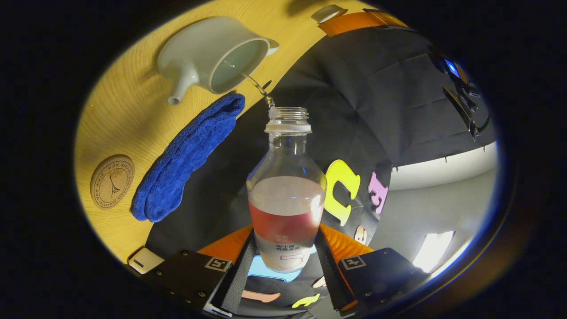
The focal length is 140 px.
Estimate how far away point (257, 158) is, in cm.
49.2
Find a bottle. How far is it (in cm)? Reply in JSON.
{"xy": [286, 182], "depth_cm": 8.0}
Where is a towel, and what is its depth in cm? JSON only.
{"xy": [168, 167], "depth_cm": 15.9}
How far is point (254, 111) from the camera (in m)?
0.54
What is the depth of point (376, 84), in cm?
59.4
